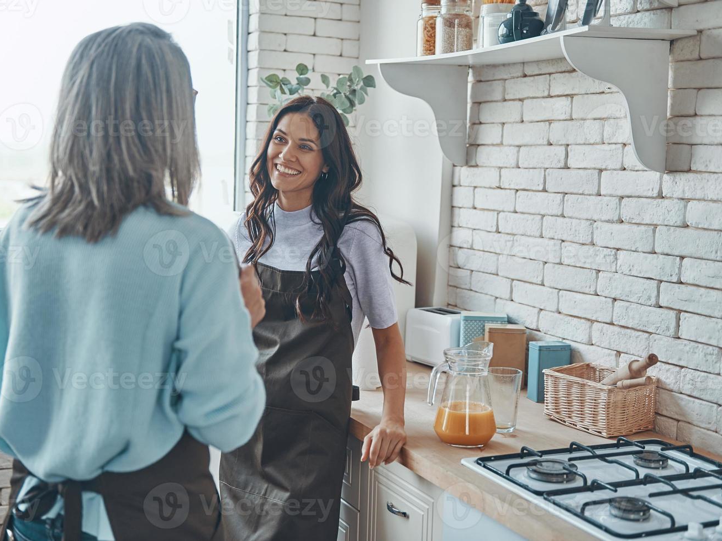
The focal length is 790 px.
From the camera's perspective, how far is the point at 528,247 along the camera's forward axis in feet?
8.15

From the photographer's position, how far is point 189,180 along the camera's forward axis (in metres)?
1.28

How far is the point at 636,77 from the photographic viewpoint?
6.28ft

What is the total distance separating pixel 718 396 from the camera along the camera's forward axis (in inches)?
73.7

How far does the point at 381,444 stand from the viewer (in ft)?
6.28

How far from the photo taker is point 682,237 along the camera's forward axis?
196 centimetres

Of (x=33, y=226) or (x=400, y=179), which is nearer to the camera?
(x=33, y=226)

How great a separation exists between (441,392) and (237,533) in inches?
24.8

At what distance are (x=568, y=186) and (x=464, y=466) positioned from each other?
3.14ft

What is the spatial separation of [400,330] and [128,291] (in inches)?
69.9

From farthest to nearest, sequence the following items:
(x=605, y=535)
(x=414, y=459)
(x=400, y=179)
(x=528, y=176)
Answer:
(x=400, y=179) > (x=528, y=176) > (x=414, y=459) > (x=605, y=535)

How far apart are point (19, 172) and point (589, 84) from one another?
2.00 metres

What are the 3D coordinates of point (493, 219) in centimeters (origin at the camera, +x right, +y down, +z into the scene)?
(44, -17, 263)

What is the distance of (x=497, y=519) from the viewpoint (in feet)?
5.10

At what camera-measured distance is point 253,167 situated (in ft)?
7.25

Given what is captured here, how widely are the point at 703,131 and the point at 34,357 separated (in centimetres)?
156

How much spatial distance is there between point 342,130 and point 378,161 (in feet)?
3.29

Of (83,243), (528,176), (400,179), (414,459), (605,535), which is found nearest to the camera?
(83,243)

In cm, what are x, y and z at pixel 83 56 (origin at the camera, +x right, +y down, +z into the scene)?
(-43, -33, 121)

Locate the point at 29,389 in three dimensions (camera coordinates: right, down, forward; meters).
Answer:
(-0.50, 0.18, 1.17)

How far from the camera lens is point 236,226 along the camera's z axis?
221cm

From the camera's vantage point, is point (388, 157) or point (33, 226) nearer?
point (33, 226)

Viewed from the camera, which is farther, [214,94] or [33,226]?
[214,94]
